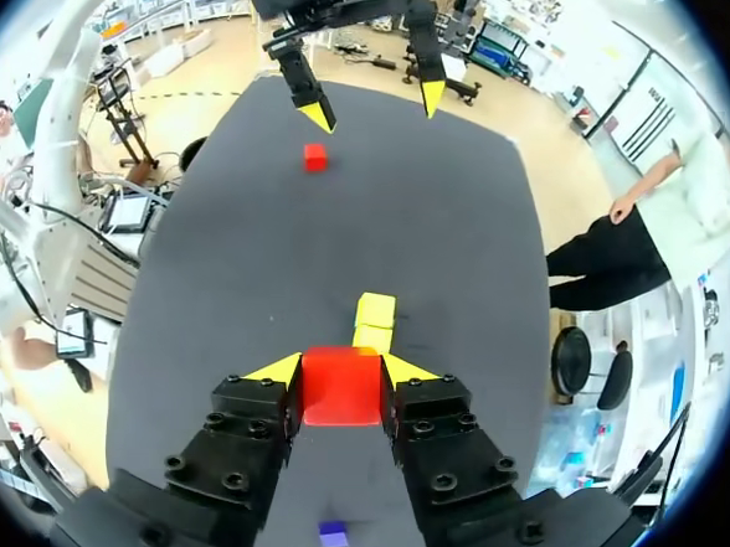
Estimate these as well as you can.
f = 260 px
- If you stretched a string from point (384, 362) straight to point (185, 177), how long would it be? No need to be exact.
- 44 centimeters
- Please compute the straight-line distance between point (282, 70) and point (166, 429). No need to be exact.
- 43 centimeters
- Give me the depth of point (222, 393). No need to be exact.
- 6 centimeters
- What's the range from the camera to point (166, 429)? No need to be exact.
- 22 centimeters
- Give an estimate of the distance between point (222, 393) and point (448, 407). No need to be exact.
- 7 centimeters
